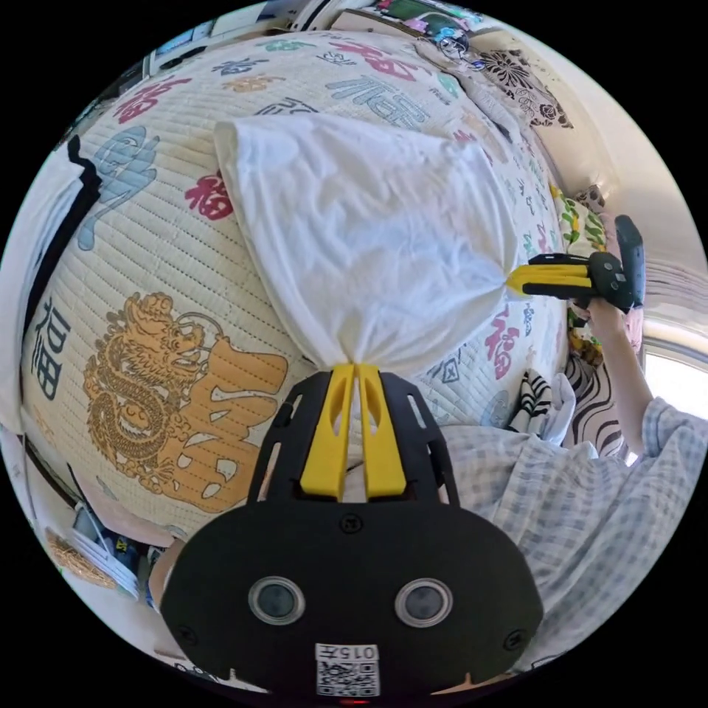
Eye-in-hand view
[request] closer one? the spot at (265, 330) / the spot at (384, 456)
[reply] spot at (384, 456)
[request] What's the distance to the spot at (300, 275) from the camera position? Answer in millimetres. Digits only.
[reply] 154
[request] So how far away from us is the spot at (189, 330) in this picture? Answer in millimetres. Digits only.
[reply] 126
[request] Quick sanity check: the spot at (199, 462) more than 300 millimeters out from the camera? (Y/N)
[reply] N
